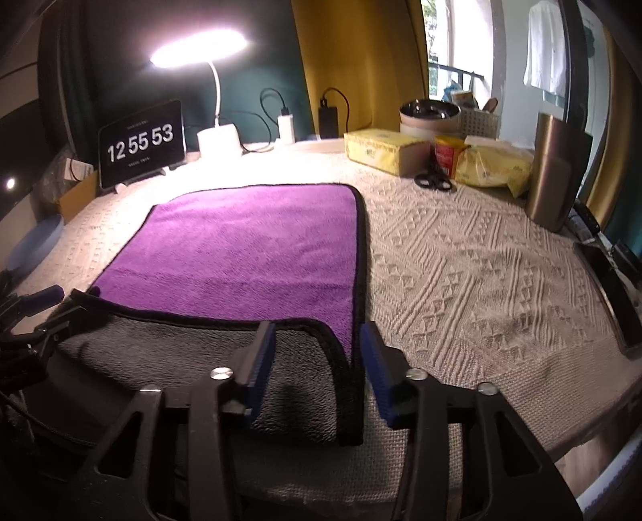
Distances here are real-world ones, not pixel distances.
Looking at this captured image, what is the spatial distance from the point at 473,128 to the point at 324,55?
343 mm

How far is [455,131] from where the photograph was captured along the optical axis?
34.6 cm

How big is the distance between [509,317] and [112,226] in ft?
1.746

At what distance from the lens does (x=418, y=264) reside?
20.2cm

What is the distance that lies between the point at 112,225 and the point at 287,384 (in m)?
0.404

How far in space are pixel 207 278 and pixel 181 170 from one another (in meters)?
0.410

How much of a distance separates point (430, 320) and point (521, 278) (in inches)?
4.50

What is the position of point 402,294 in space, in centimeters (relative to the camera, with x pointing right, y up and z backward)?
(6.4, -2.5, -18.0)

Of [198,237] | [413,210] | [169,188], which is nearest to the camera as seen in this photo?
[198,237]

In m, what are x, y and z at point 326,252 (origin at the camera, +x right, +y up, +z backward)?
(0.007, 0.008, -0.218)

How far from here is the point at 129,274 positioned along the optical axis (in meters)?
0.211

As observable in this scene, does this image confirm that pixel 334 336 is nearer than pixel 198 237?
Yes

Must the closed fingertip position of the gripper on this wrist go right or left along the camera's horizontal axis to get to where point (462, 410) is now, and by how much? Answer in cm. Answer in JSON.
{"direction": "right", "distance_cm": 4.6}

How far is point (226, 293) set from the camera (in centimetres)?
18.6

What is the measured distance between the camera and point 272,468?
9.3 centimetres

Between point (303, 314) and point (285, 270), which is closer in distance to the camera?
point (303, 314)

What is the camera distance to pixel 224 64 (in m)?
0.385

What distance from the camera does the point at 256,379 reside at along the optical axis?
0.253ft

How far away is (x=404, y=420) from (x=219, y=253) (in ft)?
0.704

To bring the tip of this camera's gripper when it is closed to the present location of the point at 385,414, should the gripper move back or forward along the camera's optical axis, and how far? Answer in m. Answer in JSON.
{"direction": "back", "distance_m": 0.060}

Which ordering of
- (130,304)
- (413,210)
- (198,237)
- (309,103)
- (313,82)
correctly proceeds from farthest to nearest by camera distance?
(309,103), (313,82), (413,210), (198,237), (130,304)

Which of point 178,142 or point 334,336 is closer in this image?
point 334,336

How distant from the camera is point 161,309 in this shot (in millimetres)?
174

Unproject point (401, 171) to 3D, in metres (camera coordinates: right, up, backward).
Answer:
(0.125, 0.137, -0.343)

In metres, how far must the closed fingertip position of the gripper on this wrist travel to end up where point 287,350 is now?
0.027

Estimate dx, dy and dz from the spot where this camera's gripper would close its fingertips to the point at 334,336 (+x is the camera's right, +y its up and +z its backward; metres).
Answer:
(0.008, -0.006, -0.008)

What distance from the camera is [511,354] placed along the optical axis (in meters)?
0.124
